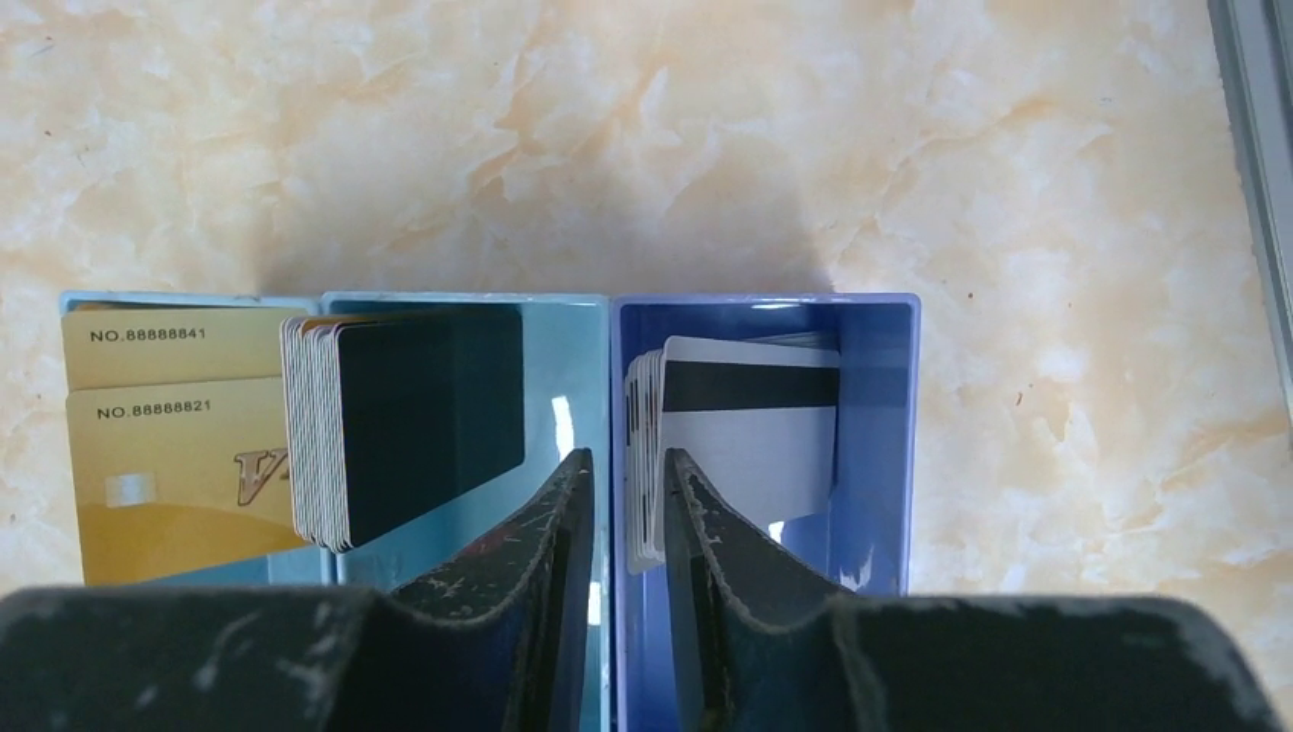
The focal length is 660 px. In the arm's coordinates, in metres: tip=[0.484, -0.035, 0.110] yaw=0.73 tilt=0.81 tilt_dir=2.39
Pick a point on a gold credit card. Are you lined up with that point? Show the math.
Gold credit card: pixel (177, 443)
Where the gripper would land if lowered vertically: (634, 452)
Gap right in the picture ~ -0.126 m
Gap up in the picture ~ -0.001 m
Picture right, in the arm's axes = (cos(yaw), sin(yaw)) = (cos(0.73), sin(0.73)) = (0.745, 0.667)
Picture up, in the arm's axes = (-sin(yaw), cos(yaw)) = (-0.667, 0.745)
Move = gap right * picture right + gap up * picture up = -0.126 * (0.745, 0.667) + (-0.001) * (-0.667, 0.745) = (-0.093, -0.085) m
New position = tip + move = (0.484, -0.035) + (-0.093, -0.085) = (0.391, -0.120) m
Length of the move = sqrt((-0.093)**2 + (-0.085)**2) = 0.126 m
Lined up (within 0.02 m)? 0.126 >= 0.02, so no
